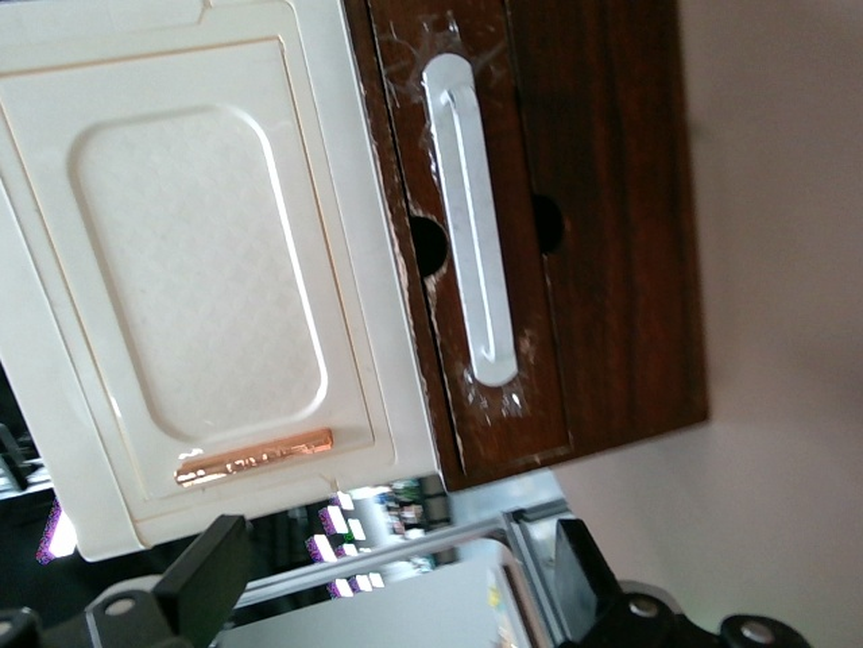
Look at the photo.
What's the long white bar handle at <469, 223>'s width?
A grasp on the long white bar handle at <469, 223> requires a jaw opening of about 0.030m.
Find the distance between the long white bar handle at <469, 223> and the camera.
From the viewpoint of this photo, the long white bar handle at <469, 223> is 0.323m away.
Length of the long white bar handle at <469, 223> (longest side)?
At full length, the long white bar handle at <469, 223> measures close to 0.212m.
